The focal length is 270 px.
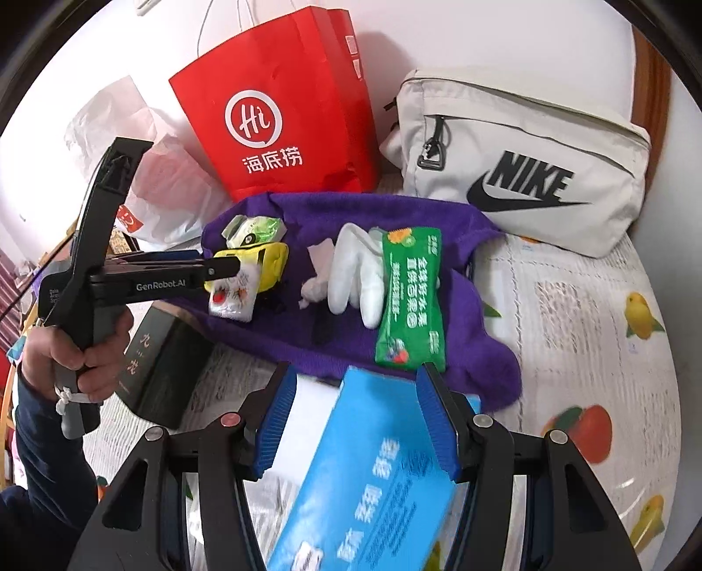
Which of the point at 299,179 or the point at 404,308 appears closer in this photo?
the point at 404,308

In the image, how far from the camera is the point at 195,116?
0.260m

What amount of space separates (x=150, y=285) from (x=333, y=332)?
0.529 feet

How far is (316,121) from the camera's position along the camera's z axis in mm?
254

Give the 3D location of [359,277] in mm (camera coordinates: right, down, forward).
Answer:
(3, -19, 234)

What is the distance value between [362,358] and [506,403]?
0.126m

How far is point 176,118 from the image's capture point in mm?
345

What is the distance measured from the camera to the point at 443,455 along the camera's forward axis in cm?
7.5

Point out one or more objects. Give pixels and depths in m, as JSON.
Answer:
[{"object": "white snack packet", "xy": [232, 299], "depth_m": 0.255}, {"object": "dark box", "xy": [157, 369], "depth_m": 0.197}, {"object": "red paper bag", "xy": [280, 106], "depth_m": 0.241}, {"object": "green sachet", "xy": [413, 294], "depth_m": 0.214}, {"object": "purple towel", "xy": [395, 211], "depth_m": 0.304}, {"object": "yellow pouch", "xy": [271, 259], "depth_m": 0.272}]

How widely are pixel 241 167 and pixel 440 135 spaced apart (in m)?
0.271

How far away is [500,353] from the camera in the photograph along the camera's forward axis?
0.182 meters

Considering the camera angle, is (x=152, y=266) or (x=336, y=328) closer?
(x=152, y=266)

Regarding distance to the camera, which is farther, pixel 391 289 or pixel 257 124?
pixel 257 124

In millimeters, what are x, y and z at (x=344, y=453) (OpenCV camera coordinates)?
(-7, 88, 137)

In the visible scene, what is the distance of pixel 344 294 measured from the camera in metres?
0.232

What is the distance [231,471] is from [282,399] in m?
0.044

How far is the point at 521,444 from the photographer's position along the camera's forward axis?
0.066 metres

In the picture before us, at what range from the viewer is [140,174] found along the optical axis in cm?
26.7
